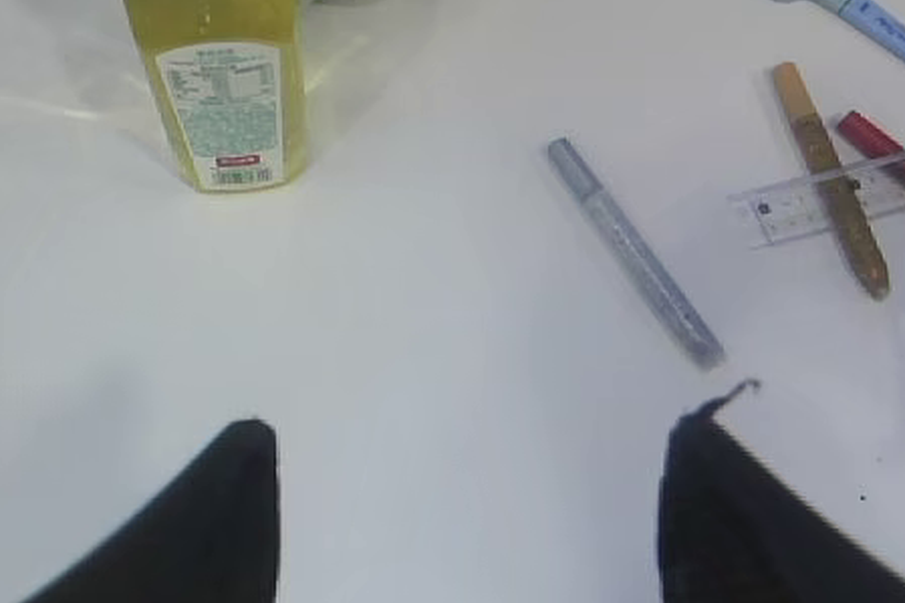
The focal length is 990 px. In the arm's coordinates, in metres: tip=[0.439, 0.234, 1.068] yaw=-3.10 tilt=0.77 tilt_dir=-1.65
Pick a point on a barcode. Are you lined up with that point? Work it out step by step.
Barcode: at (261, 176)
Where the gripper would land, going straight down: (369, 595)
Error right in the picture ≈ -0.057 m
Error up in the picture ≈ 0.174 m
Picture right, in the arm's axes = (cos(yaw), sin(yaw)) = (cos(-3.10), sin(-3.10)) = (-0.999, -0.042)
Picture up, in the arm's axes = (-sin(yaw), cos(yaw)) = (0.042, -0.999)
Move = error right × picture right + error up × picture up = -0.057 × (-0.999, -0.042) + 0.174 × (0.042, -0.999) = (0.064, -0.171) m
Goal = tip + move = (0.439, 0.234) + (0.064, -0.171) = (0.503, 0.063) m
Length of the move = √(0.064² + (-0.171)²) = 0.183 m
Lined up (within 0.02 m)? 0.183 ≥ 0.02, so no
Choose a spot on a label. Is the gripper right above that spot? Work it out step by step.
Label: at (220, 85)
Where the gripper would land, going straight down: (369, 595)
Error right in the picture ≈ -0.066 m
Error up in the picture ≈ 0.171 m
Picture right, in the arm's axes = (cos(yaw), sin(yaw)) = (cos(-3.10), sin(-3.10)) = (-0.999, -0.042)
Picture up, in the arm's axes = (-sin(yaw), cos(yaw)) = (0.042, -0.999)
Move = error right × picture right + error up × picture up = -0.066 × (-0.999, -0.042) + 0.171 × (0.042, -0.999) = (0.073, -0.168) m
Goal = tip + move = (0.439, 0.234) + (0.073, -0.168) = (0.512, 0.066) m
Length of the move = √(0.073² + (-0.168)²) = 0.183 m
Lined up (within 0.02 m)? 0.183 ≥ 0.02, so no
